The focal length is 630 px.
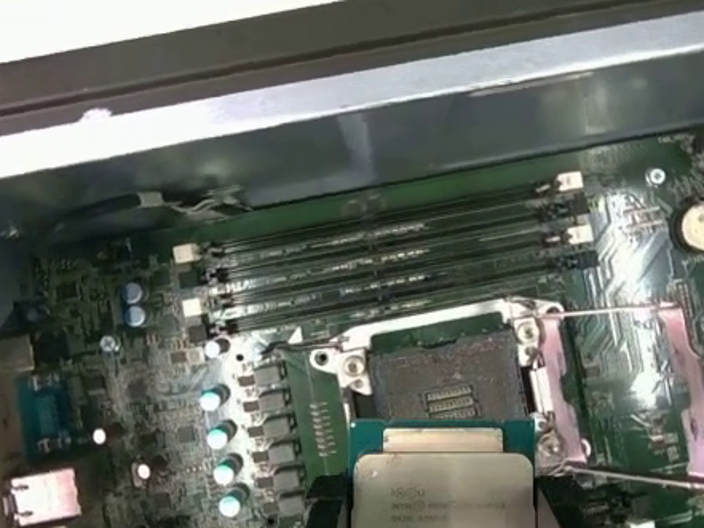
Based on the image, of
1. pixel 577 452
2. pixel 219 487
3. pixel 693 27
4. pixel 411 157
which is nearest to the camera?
pixel 693 27

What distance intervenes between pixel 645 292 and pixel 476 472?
14.4cm

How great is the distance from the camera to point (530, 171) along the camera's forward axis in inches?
9.85

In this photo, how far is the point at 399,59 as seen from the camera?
0.349 ft

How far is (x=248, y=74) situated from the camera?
0.108 metres

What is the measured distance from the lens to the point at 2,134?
4.34 inches

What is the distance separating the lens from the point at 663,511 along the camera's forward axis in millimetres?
246

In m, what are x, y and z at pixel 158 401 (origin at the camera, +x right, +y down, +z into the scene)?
(-0.077, 0.055, 0.262)

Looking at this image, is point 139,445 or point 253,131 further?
point 139,445

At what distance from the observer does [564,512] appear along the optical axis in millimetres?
122

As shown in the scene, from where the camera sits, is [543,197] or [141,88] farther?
[543,197]

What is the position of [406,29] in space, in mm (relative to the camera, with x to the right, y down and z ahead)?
(9, -39, 105)

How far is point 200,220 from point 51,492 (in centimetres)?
11.1

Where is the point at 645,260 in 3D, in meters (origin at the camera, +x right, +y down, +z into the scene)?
(0.120, -0.001, 0.249)

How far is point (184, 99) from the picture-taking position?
0.356 feet

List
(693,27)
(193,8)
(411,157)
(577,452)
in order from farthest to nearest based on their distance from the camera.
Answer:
(193,8) → (577,452) → (411,157) → (693,27)

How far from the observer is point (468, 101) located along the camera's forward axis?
5.97 inches

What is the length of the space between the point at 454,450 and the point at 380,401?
0.346 feet

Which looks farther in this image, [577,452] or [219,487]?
[219,487]

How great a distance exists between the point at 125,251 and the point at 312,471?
0.116 metres

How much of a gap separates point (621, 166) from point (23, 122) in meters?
0.218

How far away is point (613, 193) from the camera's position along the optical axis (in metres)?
0.250

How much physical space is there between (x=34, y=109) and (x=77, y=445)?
0.188 meters
